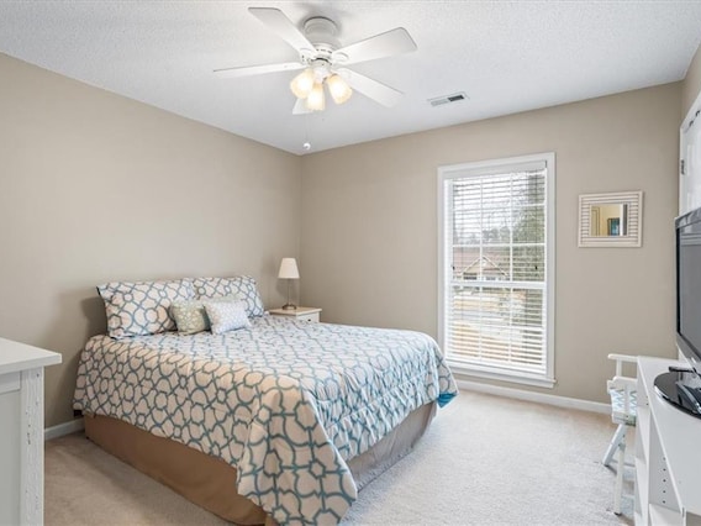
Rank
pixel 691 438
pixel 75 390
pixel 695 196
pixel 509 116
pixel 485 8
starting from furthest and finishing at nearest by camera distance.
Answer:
pixel 509 116, pixel 75 390, pixel 695 196, pixel 485 8, pixel 691 438

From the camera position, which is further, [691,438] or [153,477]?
[153,477]

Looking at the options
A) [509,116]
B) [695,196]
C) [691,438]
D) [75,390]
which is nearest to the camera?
[691,438]

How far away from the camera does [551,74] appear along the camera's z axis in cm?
278

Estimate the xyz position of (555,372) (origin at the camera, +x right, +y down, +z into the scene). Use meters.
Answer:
(1.78, 0.94, 3.38)

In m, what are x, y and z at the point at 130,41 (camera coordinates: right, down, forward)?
(-1.32, -1.33, 2.43)

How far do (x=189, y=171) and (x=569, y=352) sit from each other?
375cm

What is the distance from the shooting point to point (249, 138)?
14.1 feet

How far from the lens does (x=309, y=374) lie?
196 centimetres

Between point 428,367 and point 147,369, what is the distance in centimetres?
182

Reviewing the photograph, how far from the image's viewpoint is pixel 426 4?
6.65ft

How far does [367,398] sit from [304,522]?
0.67 meters

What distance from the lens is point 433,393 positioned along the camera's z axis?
2810mm

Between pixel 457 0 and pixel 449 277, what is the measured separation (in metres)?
2.53

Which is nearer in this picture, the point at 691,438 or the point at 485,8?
the point at 691,438

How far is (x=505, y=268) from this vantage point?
3700 mm

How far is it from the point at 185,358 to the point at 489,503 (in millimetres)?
1821

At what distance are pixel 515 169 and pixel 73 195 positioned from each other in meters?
3.61

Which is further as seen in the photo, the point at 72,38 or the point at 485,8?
the point at 72,38

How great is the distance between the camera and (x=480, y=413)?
10.7ft

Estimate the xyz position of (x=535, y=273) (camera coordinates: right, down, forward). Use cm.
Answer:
(167, 10, 354)

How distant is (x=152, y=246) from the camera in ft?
11.4

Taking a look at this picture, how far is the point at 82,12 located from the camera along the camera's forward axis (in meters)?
2.17
